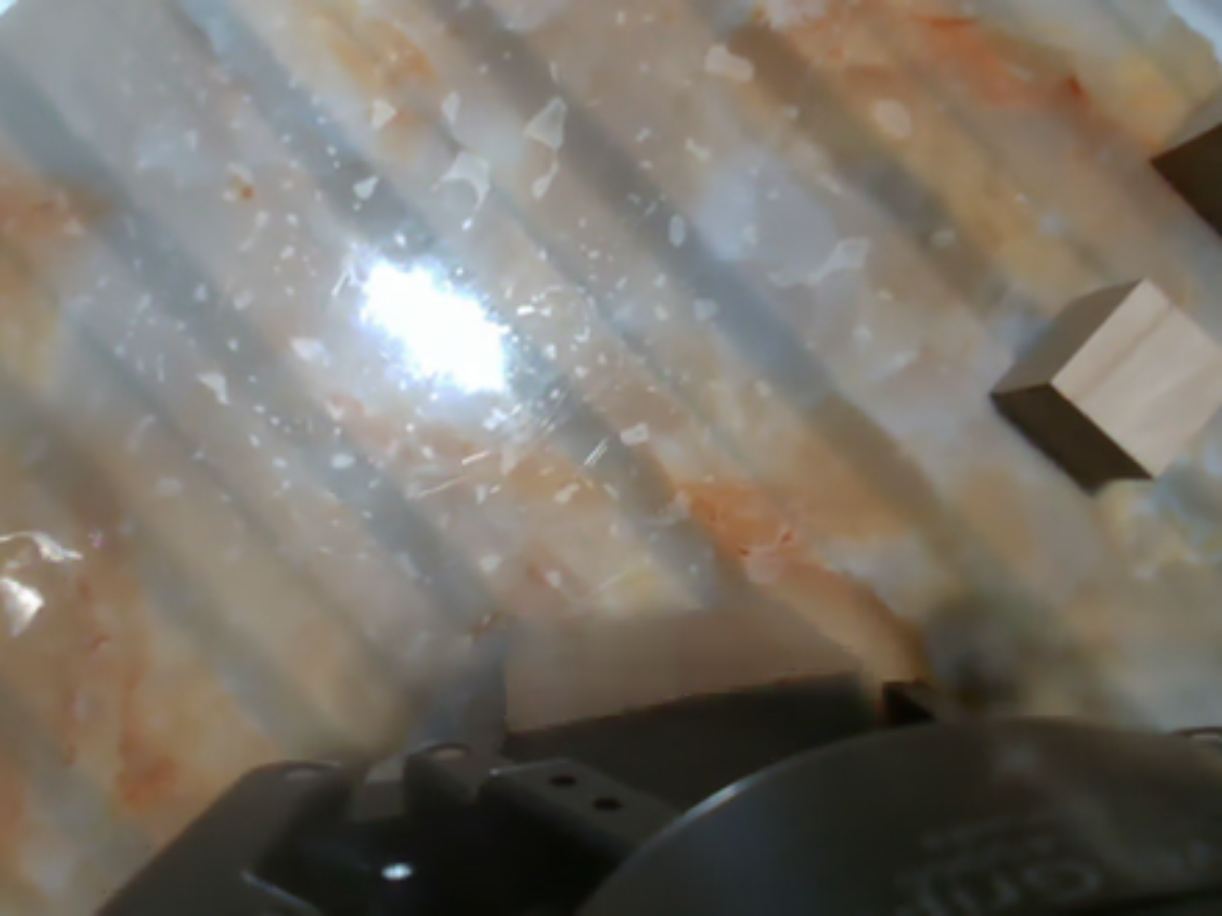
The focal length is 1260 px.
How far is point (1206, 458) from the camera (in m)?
0.287
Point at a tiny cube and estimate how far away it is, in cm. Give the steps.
Position in the image: (1125, 377)
Endpoints: (1051, 458), (1183, 315)
Span in the image = sqrt((1183 - 1051)^2 + (458 - 315)^2) = 195 px
Physical span ≈ 4.1 cm
Distance from the camera = focal length * physical span / span in the image = 1260 * 4.1 / 195 = 26.5 cm
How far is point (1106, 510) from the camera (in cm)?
28.5
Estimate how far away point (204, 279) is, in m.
0.280
